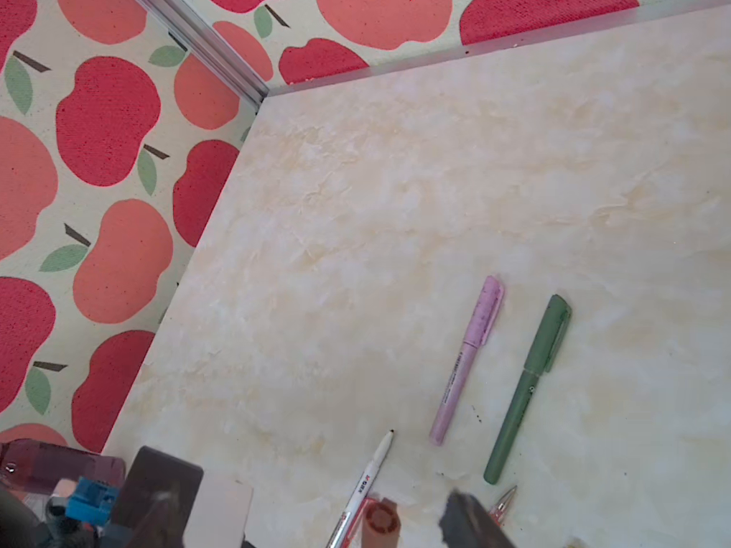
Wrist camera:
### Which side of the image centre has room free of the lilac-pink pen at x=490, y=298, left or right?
left

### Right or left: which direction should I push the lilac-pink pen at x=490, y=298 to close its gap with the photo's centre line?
left

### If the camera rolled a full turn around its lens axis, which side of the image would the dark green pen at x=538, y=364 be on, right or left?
right

